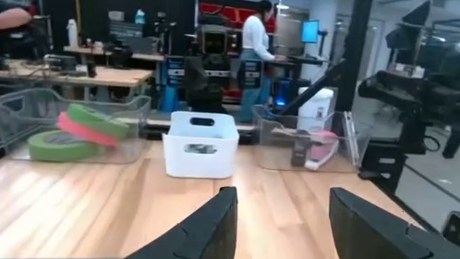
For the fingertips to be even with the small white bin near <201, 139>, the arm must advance forty-one centimetres.
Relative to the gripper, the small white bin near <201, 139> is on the left.
